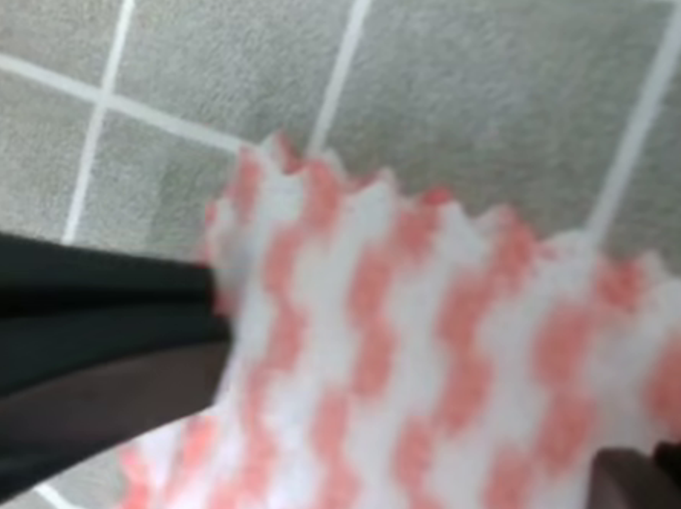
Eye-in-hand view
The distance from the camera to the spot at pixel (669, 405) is 11.9 cm.
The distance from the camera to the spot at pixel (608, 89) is 13.4 cm.
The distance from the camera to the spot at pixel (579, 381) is 12.5 cm.
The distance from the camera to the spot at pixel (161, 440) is 16.4 cm.
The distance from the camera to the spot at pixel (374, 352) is 14.5 cm.
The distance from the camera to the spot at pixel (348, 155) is 15.2 cm.
